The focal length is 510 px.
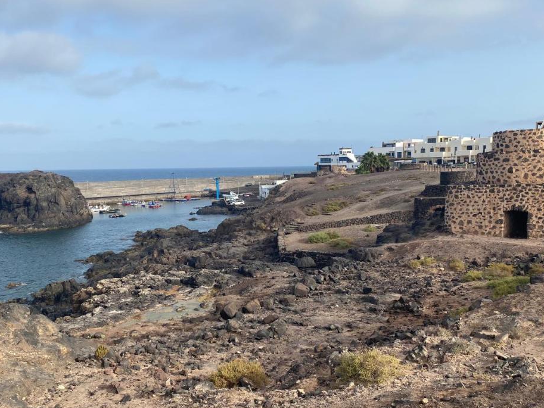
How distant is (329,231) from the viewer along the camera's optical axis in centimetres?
3368

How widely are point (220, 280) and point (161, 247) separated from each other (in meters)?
14.9

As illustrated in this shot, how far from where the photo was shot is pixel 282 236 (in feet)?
117

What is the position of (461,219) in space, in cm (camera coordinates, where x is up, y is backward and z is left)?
(-74, -2357, -859)

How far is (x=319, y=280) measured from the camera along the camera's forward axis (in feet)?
70.6

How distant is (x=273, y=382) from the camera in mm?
11110

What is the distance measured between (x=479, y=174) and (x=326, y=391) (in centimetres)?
1744

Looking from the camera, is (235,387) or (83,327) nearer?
(235,387)

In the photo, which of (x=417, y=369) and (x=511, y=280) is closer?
(x=417, y=369)

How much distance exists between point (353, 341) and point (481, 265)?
360 inches

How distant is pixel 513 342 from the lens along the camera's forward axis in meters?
11.1

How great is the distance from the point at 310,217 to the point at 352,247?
1366 cm

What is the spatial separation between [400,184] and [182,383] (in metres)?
41.7

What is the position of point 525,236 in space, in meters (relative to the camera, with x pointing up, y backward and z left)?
(-1.47, -23.29, -11.33)

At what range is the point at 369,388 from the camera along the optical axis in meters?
9.82

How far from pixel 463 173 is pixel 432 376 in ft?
86.3

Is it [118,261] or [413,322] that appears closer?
[413,322]

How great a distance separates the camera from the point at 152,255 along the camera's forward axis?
37065 mm

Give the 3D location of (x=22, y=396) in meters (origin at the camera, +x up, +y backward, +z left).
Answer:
(-4.03, -10.38, 5.24)

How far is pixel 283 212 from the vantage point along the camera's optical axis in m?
45.6

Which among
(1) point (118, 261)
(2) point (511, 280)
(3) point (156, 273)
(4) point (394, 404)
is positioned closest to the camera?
(4) point (394, 404)

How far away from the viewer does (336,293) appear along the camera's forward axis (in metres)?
19.3

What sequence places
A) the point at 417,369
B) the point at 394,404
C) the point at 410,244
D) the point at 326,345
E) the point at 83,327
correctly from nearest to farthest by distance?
1. the point at 394,404
2. the point at 417,369
3. the point at 326,345
4. the point at 83,327
5. the point at 410,244
